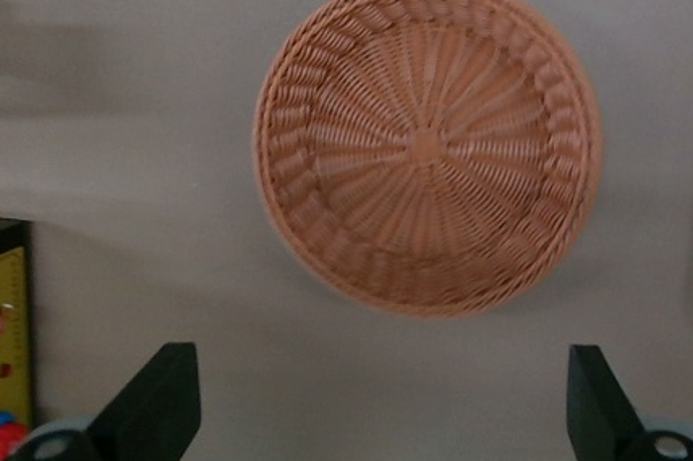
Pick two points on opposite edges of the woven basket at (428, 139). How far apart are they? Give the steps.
Physical span: about 29.0 cm
Edge pixels: (255, 145), (601, 145)
Span in pixels = 601 - 255 = 346 px
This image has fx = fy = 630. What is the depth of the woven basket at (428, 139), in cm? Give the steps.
Distance = focal length * physical span / span in pixels = 630 * 29.0 / 346 = 52.8 cm
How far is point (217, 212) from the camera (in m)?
0.609
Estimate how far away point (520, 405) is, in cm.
61.5
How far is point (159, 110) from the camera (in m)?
0.597
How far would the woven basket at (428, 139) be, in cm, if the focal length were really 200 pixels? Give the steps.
Distance = focal length * physical span / span in pixels = 200 * 29.0 / 346 = 16.8 cm
